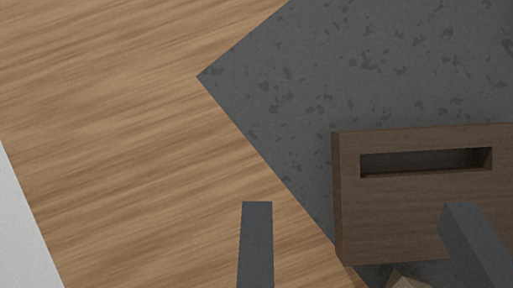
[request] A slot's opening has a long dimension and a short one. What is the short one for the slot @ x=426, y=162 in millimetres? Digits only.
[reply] 19
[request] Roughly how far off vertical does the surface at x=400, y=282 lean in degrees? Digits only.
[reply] 0
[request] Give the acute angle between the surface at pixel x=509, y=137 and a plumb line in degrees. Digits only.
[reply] 90
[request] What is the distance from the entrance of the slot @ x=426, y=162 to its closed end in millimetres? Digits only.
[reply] 24
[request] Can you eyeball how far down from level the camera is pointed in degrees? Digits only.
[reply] 84
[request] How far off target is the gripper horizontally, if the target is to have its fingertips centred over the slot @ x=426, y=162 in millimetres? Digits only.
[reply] 96
